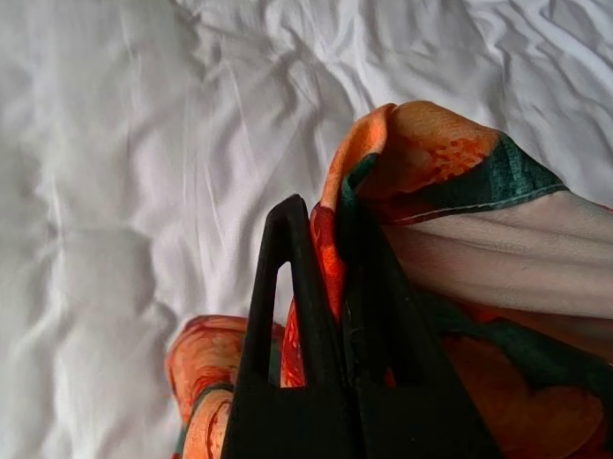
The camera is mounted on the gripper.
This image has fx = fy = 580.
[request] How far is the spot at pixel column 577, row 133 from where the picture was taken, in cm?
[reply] 47.7
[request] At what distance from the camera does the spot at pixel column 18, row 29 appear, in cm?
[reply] 39.5
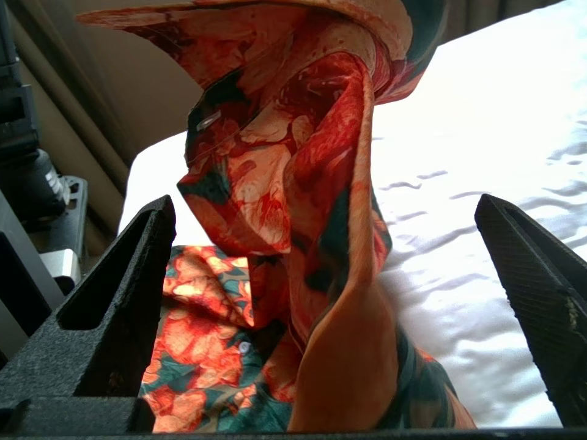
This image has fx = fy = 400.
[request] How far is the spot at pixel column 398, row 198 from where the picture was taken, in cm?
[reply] 56.5
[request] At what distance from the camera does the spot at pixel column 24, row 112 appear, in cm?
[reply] 56.0
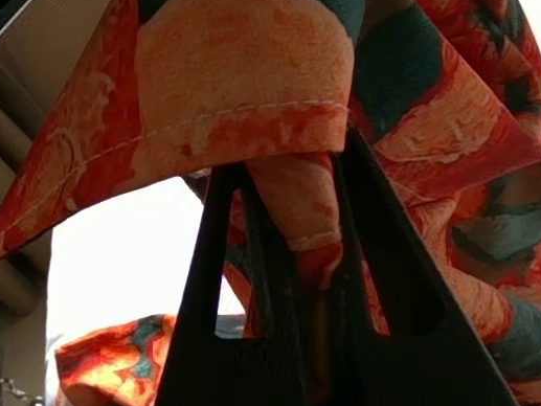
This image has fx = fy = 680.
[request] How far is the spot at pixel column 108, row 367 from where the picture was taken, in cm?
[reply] 53.1
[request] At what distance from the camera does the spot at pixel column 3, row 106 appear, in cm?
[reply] 142.1
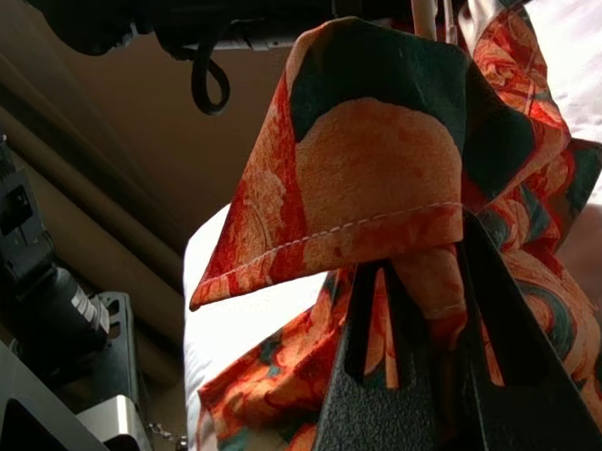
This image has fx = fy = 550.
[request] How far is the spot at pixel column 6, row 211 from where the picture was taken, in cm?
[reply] 59.5
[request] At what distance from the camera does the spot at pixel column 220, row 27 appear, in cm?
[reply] 40.4
